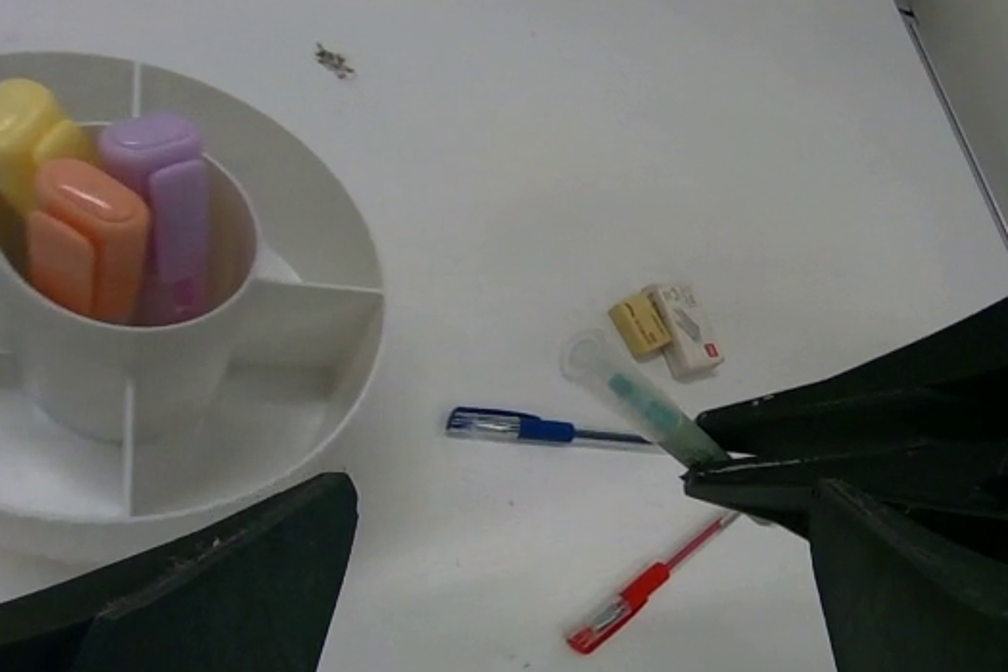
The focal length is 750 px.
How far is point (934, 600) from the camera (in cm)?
9.2
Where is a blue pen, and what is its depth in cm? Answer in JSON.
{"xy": [486, 423], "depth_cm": 35.2}
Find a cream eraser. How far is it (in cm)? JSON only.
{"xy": [696, 354], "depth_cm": 42.6}
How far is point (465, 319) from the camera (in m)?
0.373
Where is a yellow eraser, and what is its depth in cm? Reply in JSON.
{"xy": [636, 317], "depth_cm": 41.7}
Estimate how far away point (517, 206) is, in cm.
41.4
